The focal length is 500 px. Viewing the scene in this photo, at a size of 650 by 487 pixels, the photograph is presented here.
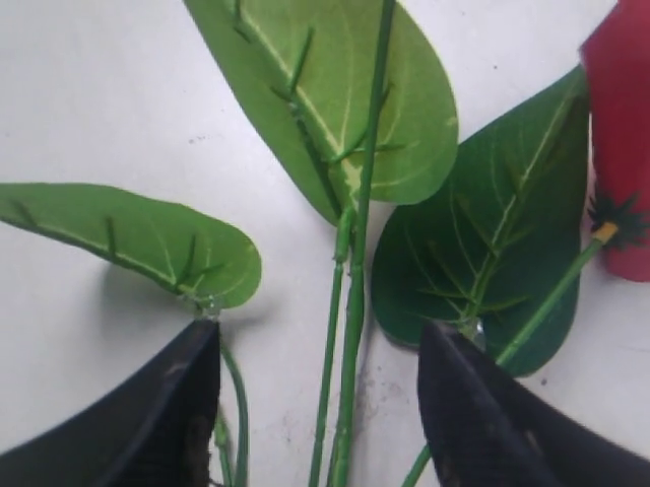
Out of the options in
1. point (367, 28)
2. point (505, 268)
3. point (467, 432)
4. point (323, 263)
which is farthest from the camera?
point (323, 263)

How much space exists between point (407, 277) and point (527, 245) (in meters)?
0.041

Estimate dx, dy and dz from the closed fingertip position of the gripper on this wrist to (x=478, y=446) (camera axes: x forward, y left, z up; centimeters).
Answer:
(-3.9, -2.5, -0.4)

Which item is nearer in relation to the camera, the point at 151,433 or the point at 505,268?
the point at 151,433

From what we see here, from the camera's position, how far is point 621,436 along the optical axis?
0.558ft

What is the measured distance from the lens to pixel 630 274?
0.566 ft

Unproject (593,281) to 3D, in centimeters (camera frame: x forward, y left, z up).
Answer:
(18.4, -9.8, -2.1)

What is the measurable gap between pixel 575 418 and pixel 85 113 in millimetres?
240

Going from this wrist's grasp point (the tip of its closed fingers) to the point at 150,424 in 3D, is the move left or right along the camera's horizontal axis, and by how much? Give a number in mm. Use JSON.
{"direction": "left", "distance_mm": 25}

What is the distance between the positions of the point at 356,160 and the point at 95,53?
0.171 metres

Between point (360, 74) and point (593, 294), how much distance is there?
0.120 metres

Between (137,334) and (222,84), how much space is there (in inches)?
4.54

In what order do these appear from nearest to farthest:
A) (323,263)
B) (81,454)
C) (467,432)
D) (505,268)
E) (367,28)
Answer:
(81,454) < (467,432) < (367,28) < (505,268) < (323,263)

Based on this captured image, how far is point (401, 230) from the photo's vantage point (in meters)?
0.179

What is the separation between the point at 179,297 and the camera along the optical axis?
0.206 m

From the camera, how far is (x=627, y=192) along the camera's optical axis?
148 mm

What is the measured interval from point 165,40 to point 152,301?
0.125 m

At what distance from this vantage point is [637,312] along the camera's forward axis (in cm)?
18.0

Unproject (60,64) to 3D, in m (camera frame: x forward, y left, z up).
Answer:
(0.247, 0.129, 0.078)

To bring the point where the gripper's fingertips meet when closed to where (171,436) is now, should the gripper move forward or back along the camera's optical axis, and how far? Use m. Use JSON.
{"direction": "back", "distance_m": 0.037}

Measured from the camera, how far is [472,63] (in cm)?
21.4

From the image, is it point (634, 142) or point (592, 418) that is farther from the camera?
point (592, 418)

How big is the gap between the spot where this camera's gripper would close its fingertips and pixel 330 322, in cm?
7.3

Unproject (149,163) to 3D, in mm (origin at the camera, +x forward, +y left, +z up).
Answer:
(225, 78, 27)

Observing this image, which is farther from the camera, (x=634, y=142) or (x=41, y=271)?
(x=41, y=271)

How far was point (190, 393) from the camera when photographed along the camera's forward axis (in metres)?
0.093

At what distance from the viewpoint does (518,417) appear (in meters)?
0.077
